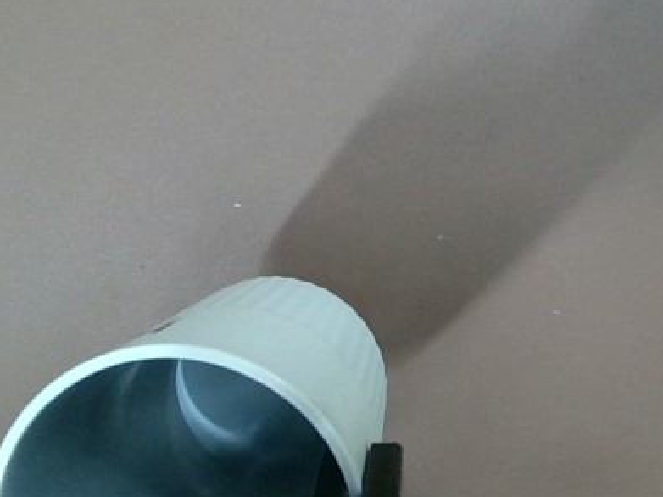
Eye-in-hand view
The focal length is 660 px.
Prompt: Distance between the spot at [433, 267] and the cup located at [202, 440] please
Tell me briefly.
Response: Just about 11.0 cm.

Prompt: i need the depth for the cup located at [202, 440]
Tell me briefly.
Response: About 22.7 cm from the camera.

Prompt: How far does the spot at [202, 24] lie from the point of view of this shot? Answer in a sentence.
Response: The camera is 25.5 cm from the spot at [202, 24].

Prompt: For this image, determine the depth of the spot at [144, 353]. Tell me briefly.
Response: 14.3 cm.

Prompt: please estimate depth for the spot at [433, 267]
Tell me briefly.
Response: About 26.8 cm from the camera.

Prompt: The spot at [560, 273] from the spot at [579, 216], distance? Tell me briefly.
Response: About 2.5 cm.

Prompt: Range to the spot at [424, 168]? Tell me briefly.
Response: 25.8 cm, roughly.

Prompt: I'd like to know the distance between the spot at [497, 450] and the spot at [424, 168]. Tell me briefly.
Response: Somewhere around 12.9 cm.

